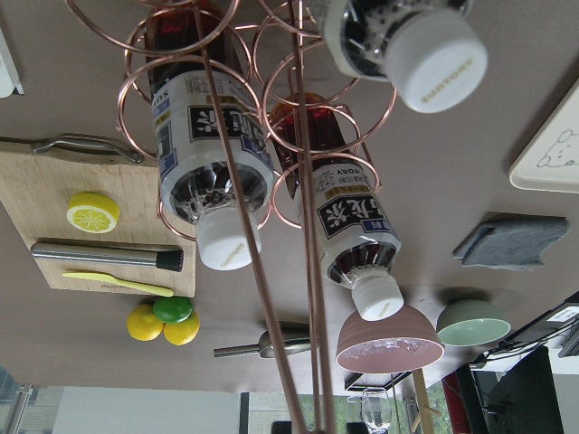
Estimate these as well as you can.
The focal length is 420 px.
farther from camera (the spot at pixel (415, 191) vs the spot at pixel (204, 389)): the spot at pixel (204, 389)
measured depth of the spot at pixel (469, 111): 17.6 inches
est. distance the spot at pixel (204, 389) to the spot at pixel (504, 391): 33.0 inches
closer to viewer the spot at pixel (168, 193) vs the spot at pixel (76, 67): the spot at pixel (168, 193)
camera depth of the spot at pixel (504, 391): 43.5 inches
